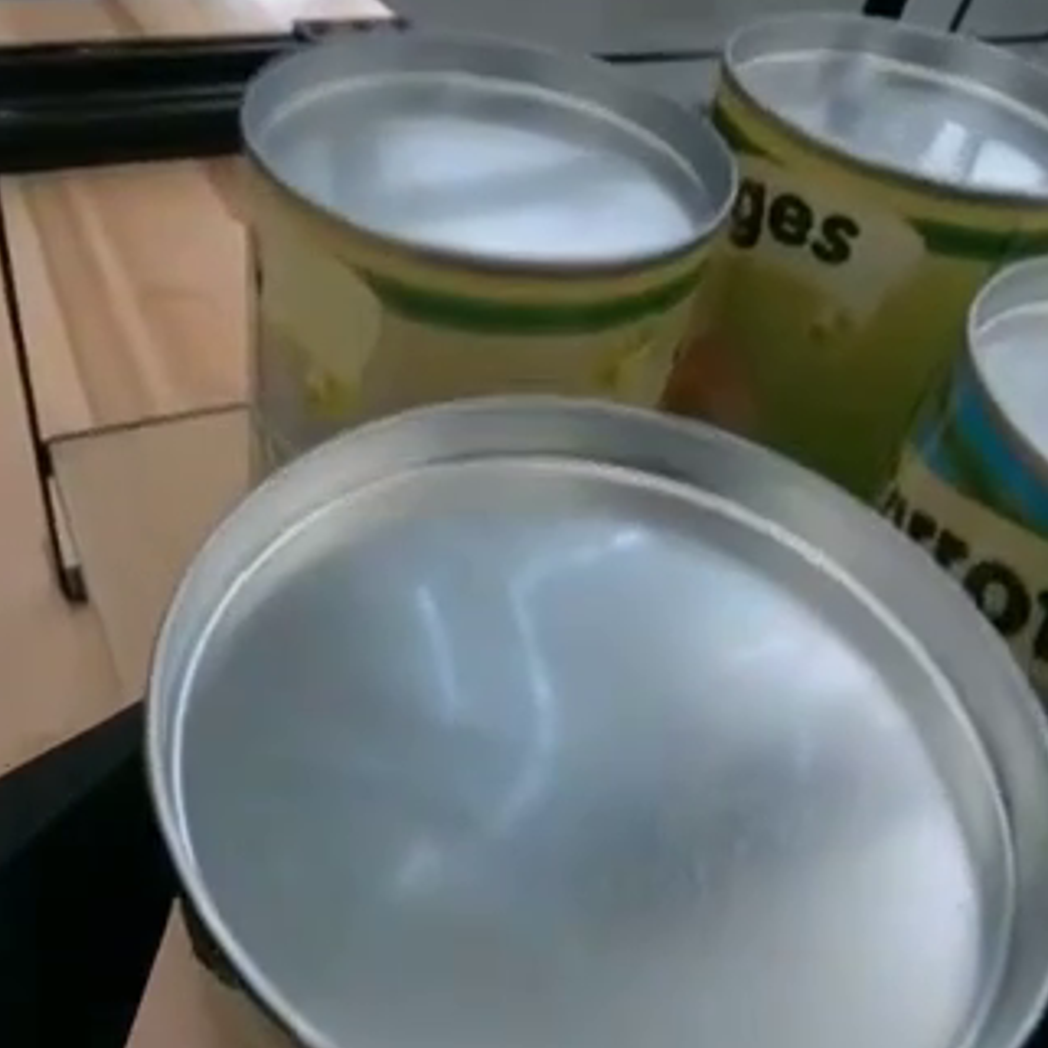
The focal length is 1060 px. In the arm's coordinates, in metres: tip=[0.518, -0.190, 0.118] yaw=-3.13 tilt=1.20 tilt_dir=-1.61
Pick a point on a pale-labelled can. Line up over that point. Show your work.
Pale-labelled can: pixel (488, 200)
Where the gripper would land: (546, 729)
Error right in the image ≈ -0.008 m
Error up in the image ≈ 0.062 m
Image right, in the arm's axes = (cos(yaw), sin(yaw)) = (cos(-3.13), sin(-3.13)) = (-1.000, -0.012)
Image up, in the arm's axes = (-sin(yaw), cos(yaw)) = (0.012, -1.000)
Move = error right · image right + error up · image up = -0.008 · (-1.000, -0.012) + 0.062 · (0.012, -1.000) = (0.009, -0.062) m
New position = tip + move = (0.518, -0.190) + (0.009, -0.062) = (0.527, -0.252) m
Length of the move = √(0.009² + (-0.062)²) = 0.063 m
Lined up before moving (within 0.02 m)? 0.063 ≥ 0.02, so no
